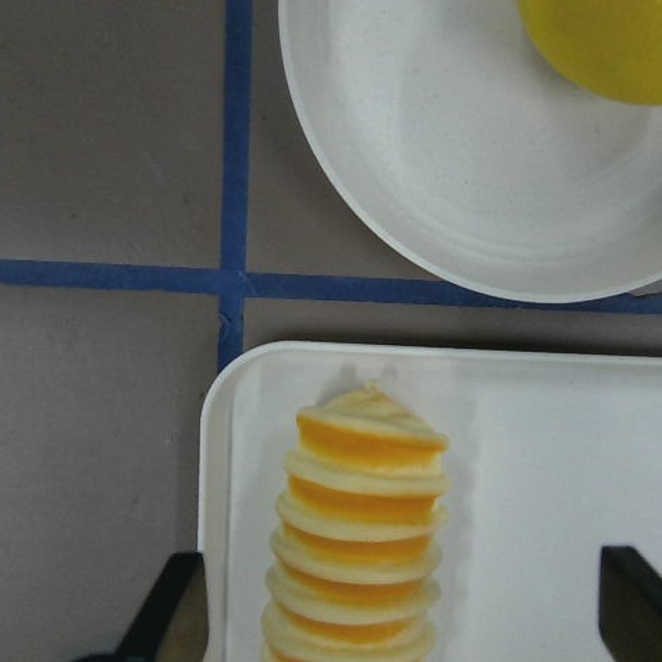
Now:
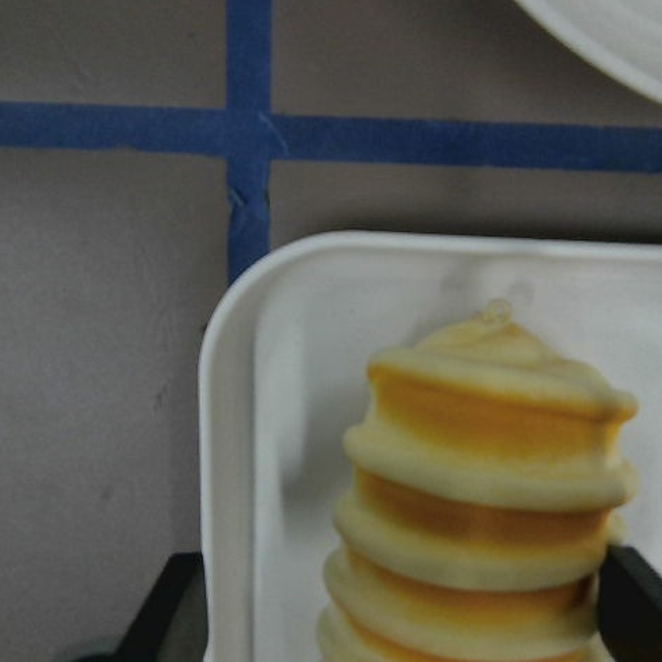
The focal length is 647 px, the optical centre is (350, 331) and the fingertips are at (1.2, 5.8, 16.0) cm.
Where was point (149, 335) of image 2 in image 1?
[167, 399]
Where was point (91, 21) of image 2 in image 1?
[143, 221]
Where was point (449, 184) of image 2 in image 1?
[349, 312]
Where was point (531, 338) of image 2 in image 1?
[389, 401]
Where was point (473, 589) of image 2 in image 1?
[347, 540]
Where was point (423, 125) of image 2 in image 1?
[332, 279]
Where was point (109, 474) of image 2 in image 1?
[137, 487]
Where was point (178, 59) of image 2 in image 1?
[193, 241]
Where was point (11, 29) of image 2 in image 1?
[96, 224]
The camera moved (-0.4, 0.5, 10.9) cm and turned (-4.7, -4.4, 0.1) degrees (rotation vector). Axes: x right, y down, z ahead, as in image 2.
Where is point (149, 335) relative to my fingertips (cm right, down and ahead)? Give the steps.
In image 1: (167, 399)
Lens distortion: small
Without the rotation = (167, 399) rotated by (4.7, 4.4, -0.1) degrees = (221, 345)
Shift in x = 221 - 149 = 72 px
Pixels from centre = 221 - 350 = -129 px
Depth = (focal length × move right - pixels from centre × move ahead) / shift = (647 × (-0.4) - (-129) × 10.9) / 72 = (-258.8 - (-1406.1)) / 72 = 1147.3 / 72 = 15.9 cm
Right of the camera = (x - centre x) × depth / focal length = (149 - 350) × 15.9 / 647 = -4.9 cm
Down from the camera = (y - centre y) × depth / focal length = (335 - 331) × 15.9 / 647 = 0.1 cm
From the fingertips = (right, down, depth) - fingertips = (-4.9, 0.1, 15.9) - (1.2, 5.8, 16.0) = (-6.1, -5.7, -0.1) cm
If I closed now, would that point be between the fingertips? no
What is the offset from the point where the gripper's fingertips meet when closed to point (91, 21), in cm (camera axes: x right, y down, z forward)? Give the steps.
In image 1: (143, 221)
Lens distortion: small
Without the rotation = (143, 221) rotated by (4.7, 4.4, -0.1) degrees = (193, 169)
Shift in y = 169 - 21 = 148 px
Pixels from centre = 169 - 331 = -162 px
Depth = (focal length × move down - pixels from centre × move ahead) / shift = (647 × 0.5 - (-162) × 10.9) / 148 = (323.5 - (-1765.8)) / 148 = 2089.3 / 148 = 14.1 cm
Right of the camera = (x - centre x) × depth / focal length = (91 - 350) × 14.1 / 647 = -5.6 cm
Down from the camera = (y - centre y) × depth / focal length = (21 - 331) × 14.1 / 647 = -6.8 cm
From the fingertips = (right, down, depth) - fingertips = (-5.6, -6.8, 14.1) - (1.2, 5.8, 16.0) = (-6.8, -12.6, -1.9) cm
If I closed now, would that point be between the fingertips? no
